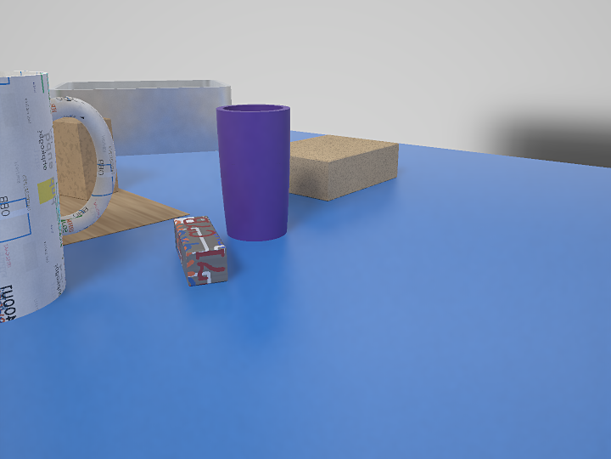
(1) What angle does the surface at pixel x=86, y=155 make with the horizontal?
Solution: roughly 89°
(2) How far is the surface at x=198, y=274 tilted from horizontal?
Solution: roughly 90°
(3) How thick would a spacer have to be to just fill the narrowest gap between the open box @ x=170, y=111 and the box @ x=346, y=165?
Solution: roughly 14.2 centimeters
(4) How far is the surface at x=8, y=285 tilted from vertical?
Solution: roughly 4°
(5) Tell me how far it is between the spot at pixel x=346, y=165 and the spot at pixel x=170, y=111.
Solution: roughly 25.4 centimeters
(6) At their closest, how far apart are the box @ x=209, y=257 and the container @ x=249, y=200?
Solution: roughly 1.6 centimeters
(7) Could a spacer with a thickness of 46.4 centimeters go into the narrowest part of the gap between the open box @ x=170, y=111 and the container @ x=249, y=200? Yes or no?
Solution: no
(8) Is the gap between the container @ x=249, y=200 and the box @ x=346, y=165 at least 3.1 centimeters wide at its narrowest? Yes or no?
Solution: yes
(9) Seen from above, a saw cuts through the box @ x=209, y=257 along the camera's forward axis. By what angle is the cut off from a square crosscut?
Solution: roughly 71°
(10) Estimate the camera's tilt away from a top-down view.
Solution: roughly 71°
